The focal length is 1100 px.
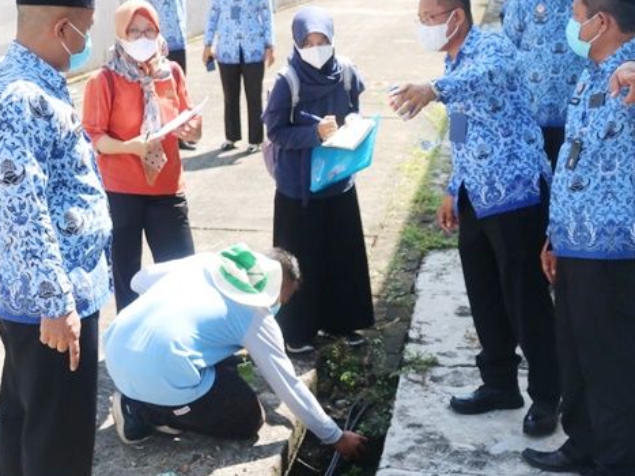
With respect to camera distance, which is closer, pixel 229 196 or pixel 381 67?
pixel 229 196

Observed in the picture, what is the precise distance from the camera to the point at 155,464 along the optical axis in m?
4.42

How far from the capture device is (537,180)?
4.37m

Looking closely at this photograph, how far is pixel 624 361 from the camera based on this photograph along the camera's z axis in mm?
3743

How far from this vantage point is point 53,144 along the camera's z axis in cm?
314

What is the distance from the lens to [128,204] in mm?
5067

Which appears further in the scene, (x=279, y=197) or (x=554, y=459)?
(x=279, y=197)

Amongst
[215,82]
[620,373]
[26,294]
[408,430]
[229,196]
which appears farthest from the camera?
[215,82]

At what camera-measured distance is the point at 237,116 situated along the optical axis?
10110 mm

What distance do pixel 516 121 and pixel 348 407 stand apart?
1688 millimetres

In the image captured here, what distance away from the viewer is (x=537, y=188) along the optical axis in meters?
4.36

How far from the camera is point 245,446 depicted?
4561 mm

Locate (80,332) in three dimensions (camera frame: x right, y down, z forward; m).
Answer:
(-0.71, 0.28, 3.30)

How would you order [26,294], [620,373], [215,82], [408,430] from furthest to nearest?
[215,82] → [408,430] → [620,373] → [26,294]

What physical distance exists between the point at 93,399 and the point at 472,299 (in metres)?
1.90

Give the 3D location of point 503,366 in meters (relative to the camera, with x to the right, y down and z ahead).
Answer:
(0.81, 0.56, 4.79)

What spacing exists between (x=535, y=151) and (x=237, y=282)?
130 cm

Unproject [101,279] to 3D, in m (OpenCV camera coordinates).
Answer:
(-0.66, 0.13, 3.38)

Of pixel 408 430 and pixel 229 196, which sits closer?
pixel 408 430

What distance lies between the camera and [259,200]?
8.54 meters

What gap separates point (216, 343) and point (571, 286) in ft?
4.63

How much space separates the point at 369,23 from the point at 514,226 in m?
19.3

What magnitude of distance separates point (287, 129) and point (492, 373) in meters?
1.50
